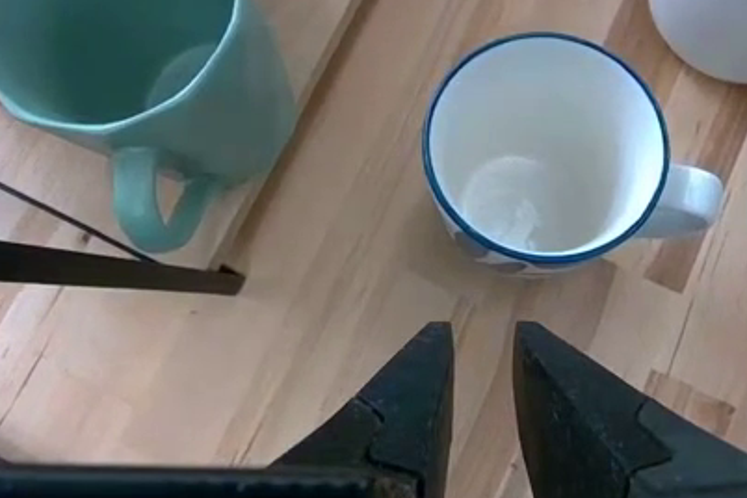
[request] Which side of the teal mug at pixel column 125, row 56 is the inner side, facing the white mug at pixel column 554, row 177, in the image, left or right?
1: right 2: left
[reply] 1
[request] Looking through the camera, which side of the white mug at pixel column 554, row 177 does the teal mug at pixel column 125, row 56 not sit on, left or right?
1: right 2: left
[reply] 1
